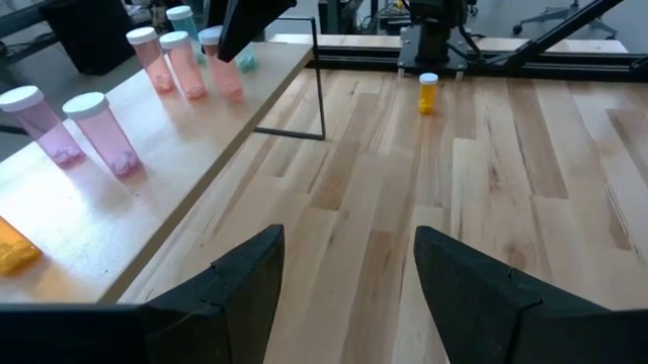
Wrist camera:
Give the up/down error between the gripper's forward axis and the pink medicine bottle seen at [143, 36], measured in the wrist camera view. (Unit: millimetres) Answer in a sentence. The pink medicine bottle seen at [143, 36] is 83 mm up.
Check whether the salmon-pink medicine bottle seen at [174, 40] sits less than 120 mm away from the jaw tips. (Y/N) N
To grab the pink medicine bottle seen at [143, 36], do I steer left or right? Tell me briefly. Confirmed: left.
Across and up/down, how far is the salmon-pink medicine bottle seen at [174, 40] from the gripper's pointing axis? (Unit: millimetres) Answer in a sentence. The in-plane displacement from the gripper axis to the salmon-pink medicine bottle seen at [174, 40] amounts to 152 mm left and 78 mm up.
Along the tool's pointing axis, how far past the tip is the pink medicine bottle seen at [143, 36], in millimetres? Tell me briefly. Approx. 252 mm.
